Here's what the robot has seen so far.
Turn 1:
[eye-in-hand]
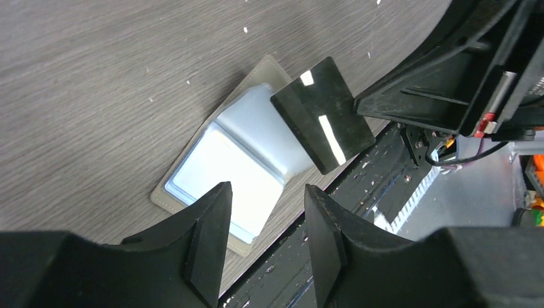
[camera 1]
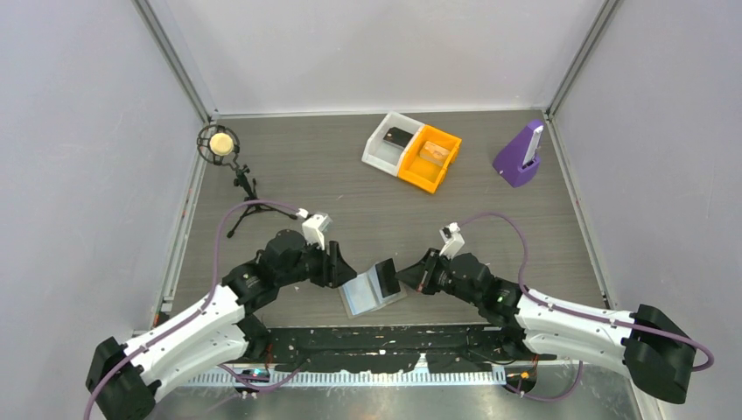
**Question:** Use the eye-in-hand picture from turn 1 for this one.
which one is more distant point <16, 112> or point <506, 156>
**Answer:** point <506, 156>

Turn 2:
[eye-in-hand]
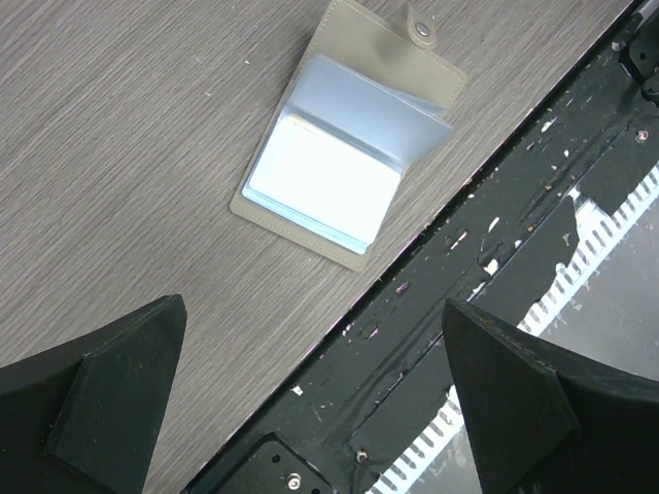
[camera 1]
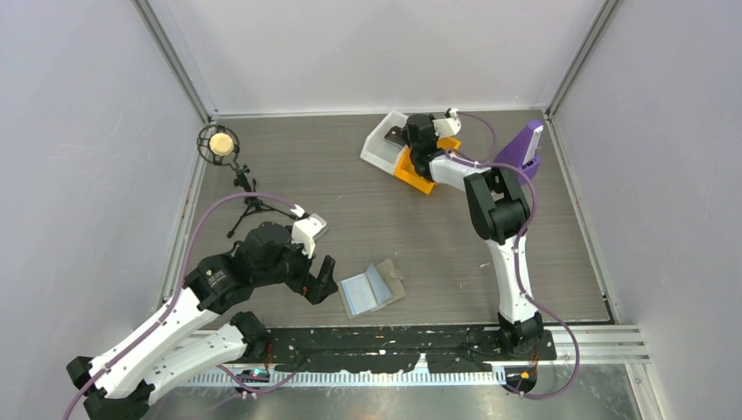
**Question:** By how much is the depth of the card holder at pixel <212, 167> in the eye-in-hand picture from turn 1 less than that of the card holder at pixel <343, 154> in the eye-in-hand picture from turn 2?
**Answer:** 7.1 cm

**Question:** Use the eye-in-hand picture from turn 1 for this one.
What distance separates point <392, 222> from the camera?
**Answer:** 38.8 cm

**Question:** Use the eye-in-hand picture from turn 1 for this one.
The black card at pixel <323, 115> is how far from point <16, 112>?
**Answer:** 20.4 cm

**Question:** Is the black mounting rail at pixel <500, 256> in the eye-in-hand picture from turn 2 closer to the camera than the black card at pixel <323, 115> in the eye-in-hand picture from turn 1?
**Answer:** no

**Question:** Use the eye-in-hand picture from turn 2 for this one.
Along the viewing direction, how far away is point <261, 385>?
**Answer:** 31.0 cm

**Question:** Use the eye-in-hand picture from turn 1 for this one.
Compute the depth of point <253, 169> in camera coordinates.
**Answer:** 25.8 cm

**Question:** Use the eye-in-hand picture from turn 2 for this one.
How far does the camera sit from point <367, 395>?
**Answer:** 33.0 cm

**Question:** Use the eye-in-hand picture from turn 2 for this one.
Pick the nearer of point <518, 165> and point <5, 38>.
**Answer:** point <5, 38>

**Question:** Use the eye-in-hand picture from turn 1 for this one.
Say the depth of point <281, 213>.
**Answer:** 28.7 cm

